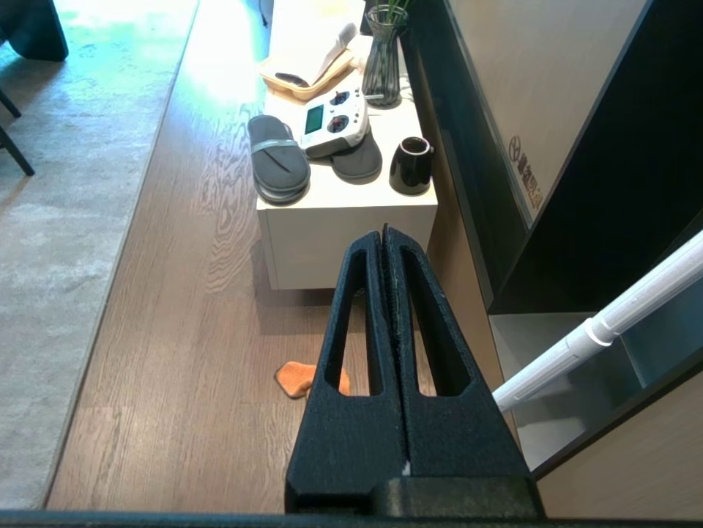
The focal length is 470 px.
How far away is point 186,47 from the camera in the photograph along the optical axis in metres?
2.06

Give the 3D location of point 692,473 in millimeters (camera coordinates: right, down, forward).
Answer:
(296, 182, 409)

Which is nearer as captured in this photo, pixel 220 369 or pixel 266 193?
pixel 266 193

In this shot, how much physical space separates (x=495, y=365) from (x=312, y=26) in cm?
113.0

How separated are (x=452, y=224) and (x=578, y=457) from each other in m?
0.59

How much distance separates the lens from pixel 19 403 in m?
1.10

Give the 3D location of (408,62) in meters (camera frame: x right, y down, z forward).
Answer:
(0.169, -0.593, 1.390)

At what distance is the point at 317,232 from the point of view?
1032 mm

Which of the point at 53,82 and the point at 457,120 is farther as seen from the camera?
the point at 53,82

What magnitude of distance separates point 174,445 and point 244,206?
0.75 meters

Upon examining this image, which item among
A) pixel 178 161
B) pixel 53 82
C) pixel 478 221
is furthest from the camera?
pixel 53 82

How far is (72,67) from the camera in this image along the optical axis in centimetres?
194.7

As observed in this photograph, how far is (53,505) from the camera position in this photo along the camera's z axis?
1.01 meters

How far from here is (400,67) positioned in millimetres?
1248

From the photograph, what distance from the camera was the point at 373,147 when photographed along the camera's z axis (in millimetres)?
1035

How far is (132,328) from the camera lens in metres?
1.24

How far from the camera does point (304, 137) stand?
1043 mm

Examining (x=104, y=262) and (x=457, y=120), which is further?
(x=104, y=262)

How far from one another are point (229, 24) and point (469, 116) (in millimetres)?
1711

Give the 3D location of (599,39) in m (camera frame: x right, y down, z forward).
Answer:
(0.267, -0.242, 0.508)

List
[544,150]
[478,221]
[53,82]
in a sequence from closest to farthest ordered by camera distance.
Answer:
[544,150] < [478,221] < [53,82]

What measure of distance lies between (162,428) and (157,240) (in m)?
0.58

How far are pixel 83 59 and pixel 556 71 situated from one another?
207.4 centimetres
